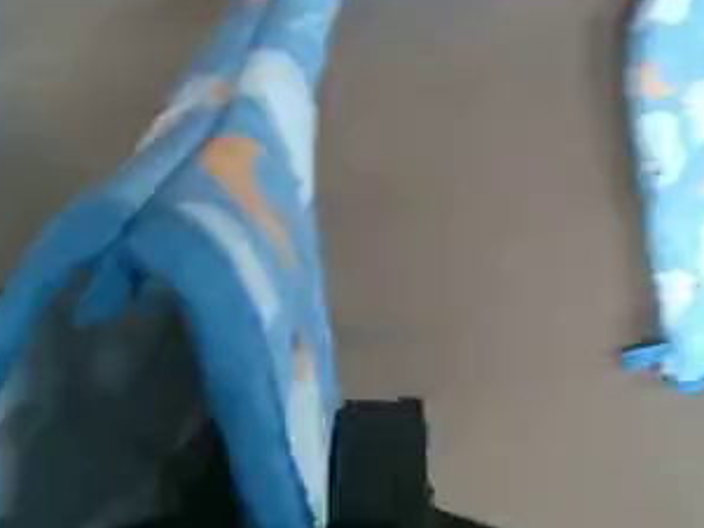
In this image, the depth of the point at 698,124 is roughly 48 cm.
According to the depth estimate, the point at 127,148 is 42 cm from the camera.
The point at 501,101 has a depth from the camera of 47 cm.
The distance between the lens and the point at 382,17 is 43 cm.
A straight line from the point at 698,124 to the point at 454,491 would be 26 cm long.
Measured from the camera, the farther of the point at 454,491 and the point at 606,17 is the point at 454,491.
